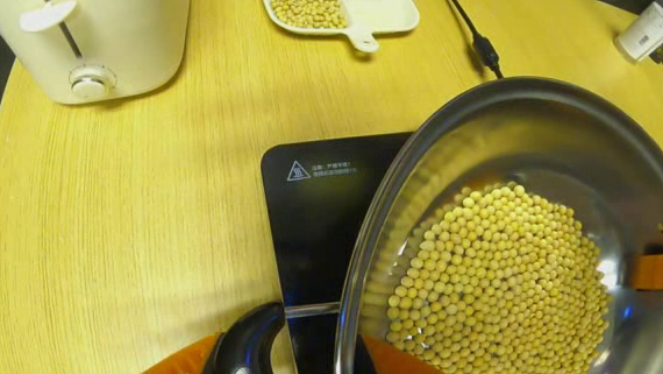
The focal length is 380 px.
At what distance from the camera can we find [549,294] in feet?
0.671

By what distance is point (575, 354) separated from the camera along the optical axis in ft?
0.611

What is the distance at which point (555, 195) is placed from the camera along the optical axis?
219 mm

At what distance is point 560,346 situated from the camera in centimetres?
19.0

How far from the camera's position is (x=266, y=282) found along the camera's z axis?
0.700 ft

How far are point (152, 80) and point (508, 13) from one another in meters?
0.426

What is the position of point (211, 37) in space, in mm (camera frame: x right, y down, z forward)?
(-98, -143, 277)

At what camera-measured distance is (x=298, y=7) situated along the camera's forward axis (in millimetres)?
298

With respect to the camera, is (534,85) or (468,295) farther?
(468,295)

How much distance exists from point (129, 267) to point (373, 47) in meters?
0.258

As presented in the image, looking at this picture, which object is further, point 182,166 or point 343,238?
point 182,166

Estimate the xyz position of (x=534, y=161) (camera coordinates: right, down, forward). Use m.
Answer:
(0.129, -0.018, 0.210)

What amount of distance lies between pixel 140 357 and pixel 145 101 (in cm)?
20.0

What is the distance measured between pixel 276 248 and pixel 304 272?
0.066 ft

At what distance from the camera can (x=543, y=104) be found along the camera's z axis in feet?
0.566

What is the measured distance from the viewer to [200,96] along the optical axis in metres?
0.254

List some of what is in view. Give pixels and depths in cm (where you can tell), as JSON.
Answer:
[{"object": "flat black induction cooktop", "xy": [322, 206], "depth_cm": 20.2}, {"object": "black power cord", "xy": [465, 21]}, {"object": "round wooden table", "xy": [104, 224], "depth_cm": 20.3}, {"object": "round stainless-steel pot", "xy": [534, 224], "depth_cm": 21.6}]

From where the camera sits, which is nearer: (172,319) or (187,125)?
(172,319)
